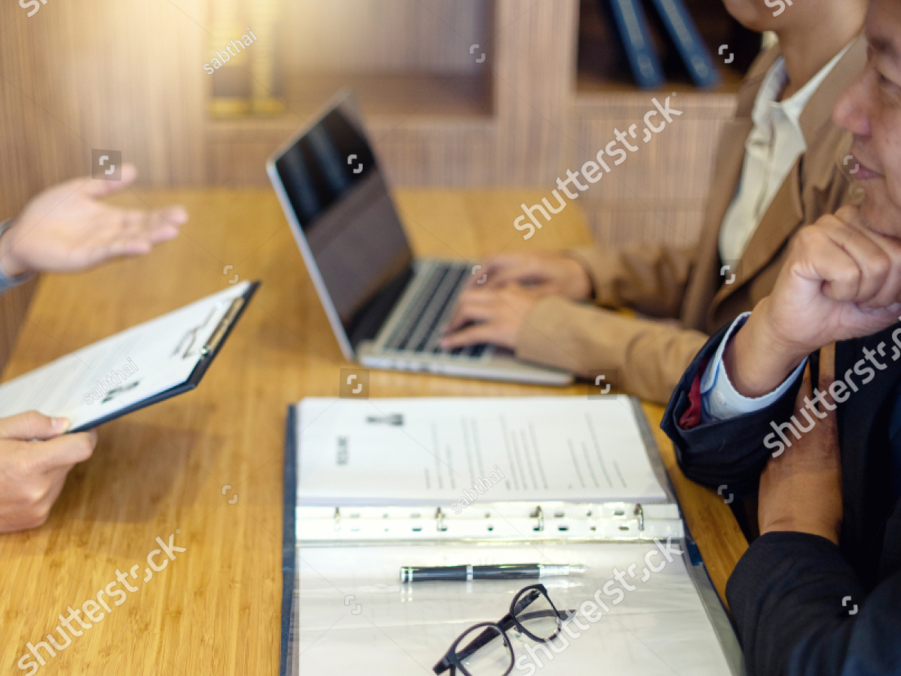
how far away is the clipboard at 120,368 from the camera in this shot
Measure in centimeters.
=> It's about 120.3 centimeters away.
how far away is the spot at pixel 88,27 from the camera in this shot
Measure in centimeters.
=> It's about 183.4 centimeters away.
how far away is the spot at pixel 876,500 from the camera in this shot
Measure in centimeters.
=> It's about 105.2 centimeters away.
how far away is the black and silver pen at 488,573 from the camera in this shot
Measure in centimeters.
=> It's about 107.7 centimeters away.
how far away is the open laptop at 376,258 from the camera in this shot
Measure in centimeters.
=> It's about 150.5 centimeters away.
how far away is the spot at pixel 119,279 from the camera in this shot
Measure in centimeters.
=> It's about 157.5 centimeters away.
